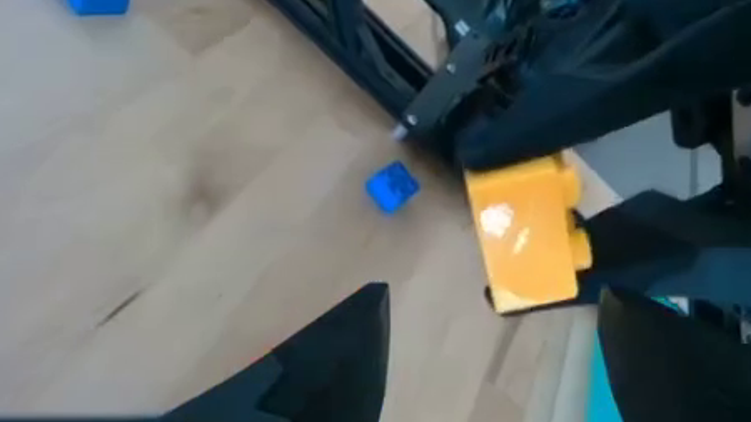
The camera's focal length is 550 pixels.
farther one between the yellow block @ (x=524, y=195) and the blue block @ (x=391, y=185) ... the blue block
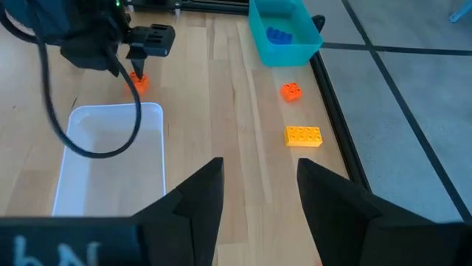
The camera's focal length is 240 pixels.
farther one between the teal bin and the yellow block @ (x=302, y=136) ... the teal bin
